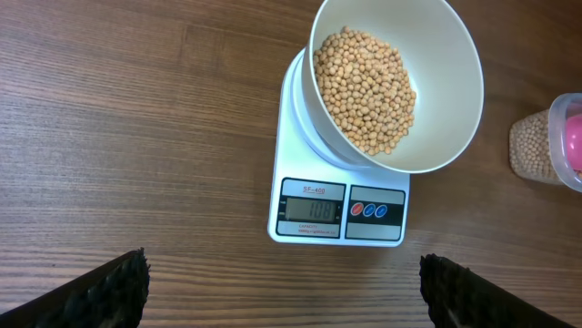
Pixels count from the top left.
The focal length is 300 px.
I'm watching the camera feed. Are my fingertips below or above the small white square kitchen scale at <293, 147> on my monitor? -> below
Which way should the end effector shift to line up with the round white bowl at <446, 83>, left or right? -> right
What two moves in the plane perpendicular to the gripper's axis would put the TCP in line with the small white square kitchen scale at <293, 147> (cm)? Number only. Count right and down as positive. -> 0.1, 3.8
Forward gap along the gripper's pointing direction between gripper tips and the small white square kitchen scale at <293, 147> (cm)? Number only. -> 19.2
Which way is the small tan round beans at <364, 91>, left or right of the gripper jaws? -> right
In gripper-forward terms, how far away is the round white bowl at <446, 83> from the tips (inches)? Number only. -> 8.8
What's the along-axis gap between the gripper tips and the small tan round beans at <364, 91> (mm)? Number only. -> 207
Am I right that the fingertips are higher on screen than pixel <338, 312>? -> yes
